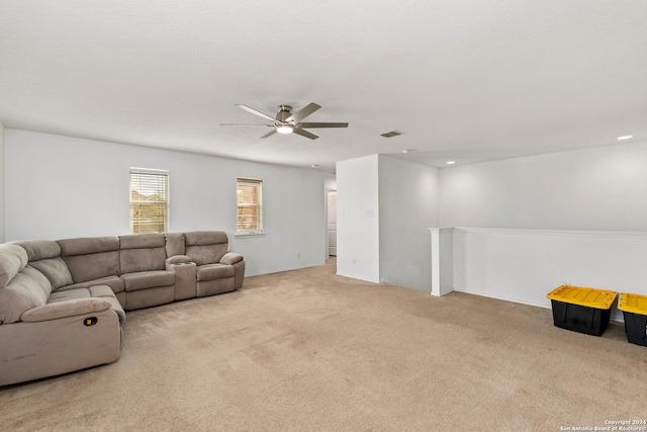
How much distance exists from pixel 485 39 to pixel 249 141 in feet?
11.0

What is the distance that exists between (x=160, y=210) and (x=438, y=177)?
6261 millimetres

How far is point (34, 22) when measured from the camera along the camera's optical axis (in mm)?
1740

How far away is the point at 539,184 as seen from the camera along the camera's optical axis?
5676 mm

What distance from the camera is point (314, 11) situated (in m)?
1.66

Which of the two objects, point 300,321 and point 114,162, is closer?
point 300,321

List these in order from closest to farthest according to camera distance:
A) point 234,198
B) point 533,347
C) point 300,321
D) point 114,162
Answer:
point 533,347
point 300,321
point 114,162
point 234,198

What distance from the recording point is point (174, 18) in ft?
5.61

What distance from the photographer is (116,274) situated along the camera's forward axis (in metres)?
4.28

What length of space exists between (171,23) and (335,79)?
1.26 meters

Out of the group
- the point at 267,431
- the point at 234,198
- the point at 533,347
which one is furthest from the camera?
the point at 234,198

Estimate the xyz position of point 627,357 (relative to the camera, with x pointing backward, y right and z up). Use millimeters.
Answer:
(-2592, 2733, -1273)

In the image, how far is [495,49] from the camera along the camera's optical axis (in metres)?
2.04

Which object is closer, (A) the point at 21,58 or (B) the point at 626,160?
(A) the point at 21,58

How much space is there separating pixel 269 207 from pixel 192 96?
384 centimetres

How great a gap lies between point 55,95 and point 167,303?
2.88 metres

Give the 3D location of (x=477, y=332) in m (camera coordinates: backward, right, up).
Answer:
(-3.16, 1.69, -1.27)

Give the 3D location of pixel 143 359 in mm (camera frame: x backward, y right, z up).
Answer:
(-2596, -1626, -1294)

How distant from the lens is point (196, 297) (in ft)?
14.9

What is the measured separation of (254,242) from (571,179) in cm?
627

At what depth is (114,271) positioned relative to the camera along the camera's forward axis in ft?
14.0

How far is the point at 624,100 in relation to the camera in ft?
9.79
